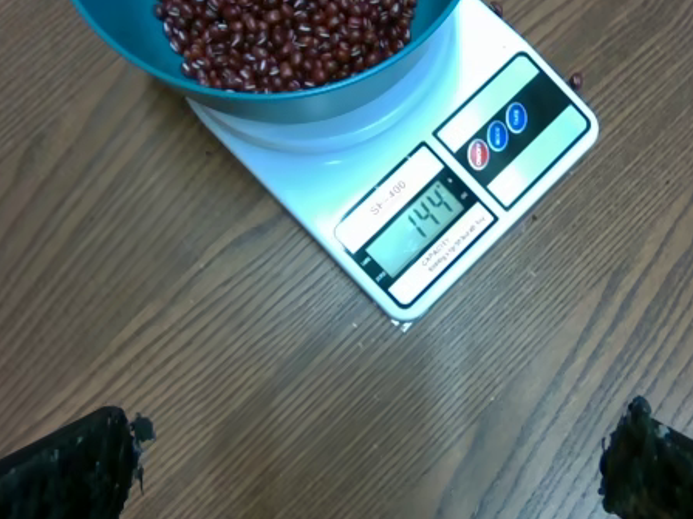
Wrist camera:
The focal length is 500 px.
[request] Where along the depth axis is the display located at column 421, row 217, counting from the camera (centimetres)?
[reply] 25
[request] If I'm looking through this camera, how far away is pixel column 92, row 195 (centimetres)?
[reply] 29
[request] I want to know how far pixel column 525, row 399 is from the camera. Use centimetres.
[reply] 25
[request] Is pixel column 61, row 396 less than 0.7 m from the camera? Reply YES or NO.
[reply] YES
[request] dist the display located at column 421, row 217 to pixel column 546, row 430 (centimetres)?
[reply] 13
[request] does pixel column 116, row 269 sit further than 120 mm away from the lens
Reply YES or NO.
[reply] YES
